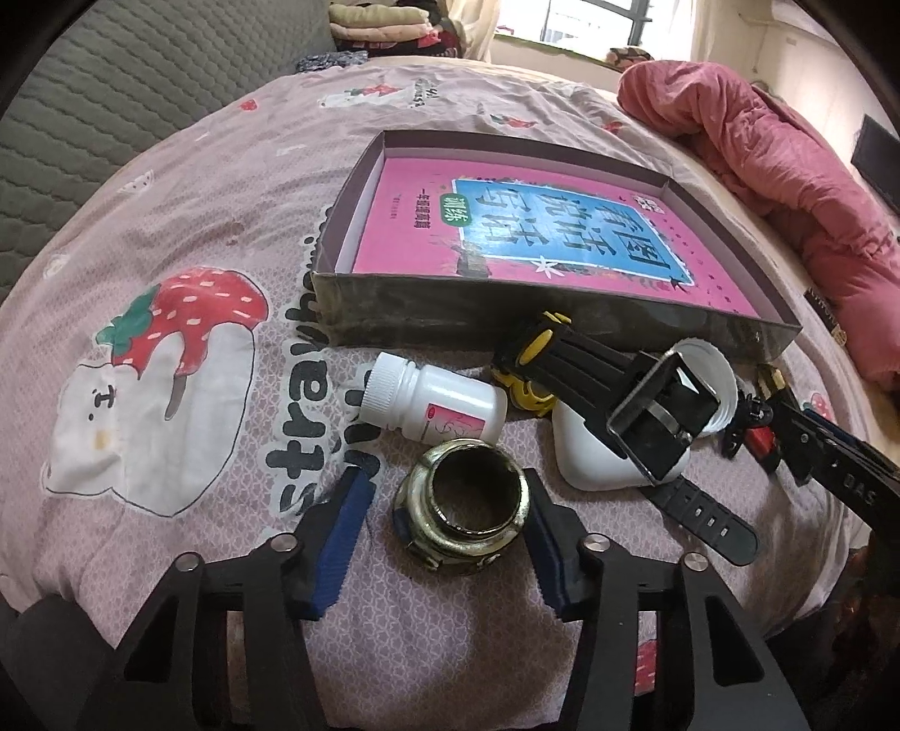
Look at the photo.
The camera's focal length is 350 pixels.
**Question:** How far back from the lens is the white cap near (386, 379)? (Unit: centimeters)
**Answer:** Approx. 11.2 cm.

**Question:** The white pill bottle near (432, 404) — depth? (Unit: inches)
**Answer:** Approx. 4.3 in.

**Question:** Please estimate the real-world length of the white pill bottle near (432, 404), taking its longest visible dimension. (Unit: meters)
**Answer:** Approx. 0.046 m.

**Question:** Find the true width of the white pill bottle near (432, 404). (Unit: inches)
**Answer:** Approx. 1.0 in.

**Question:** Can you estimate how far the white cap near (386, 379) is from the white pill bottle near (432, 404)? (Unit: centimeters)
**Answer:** Approx. 1.7 cm.

